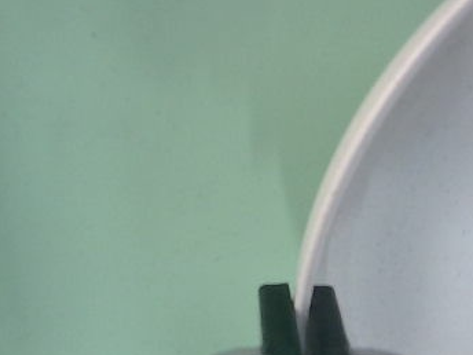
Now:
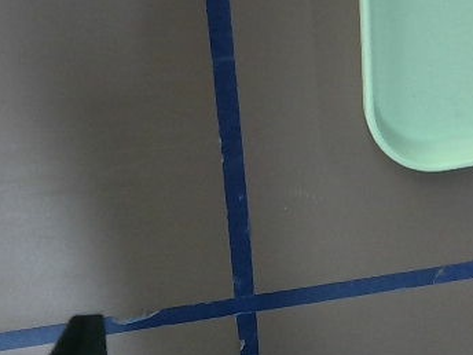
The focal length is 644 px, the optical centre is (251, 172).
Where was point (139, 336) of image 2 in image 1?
out of view
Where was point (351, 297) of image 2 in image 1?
out of view
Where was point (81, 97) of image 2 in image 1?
out of view
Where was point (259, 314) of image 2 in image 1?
out of view
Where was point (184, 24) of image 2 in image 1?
out of view
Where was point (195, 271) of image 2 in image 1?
out of view
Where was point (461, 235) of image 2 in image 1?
out of view
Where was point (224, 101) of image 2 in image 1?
out of view
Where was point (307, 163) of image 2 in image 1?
out of view
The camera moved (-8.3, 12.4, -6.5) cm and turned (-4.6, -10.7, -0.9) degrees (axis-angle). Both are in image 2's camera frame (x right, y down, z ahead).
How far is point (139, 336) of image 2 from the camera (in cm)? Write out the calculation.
Same point in image 1: out of view, so can't triangulate
Depth: about 31.1 cm
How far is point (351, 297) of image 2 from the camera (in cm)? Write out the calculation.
Same point in image 1: out of view, so can't triangulate
Depth: about 32.2 cm
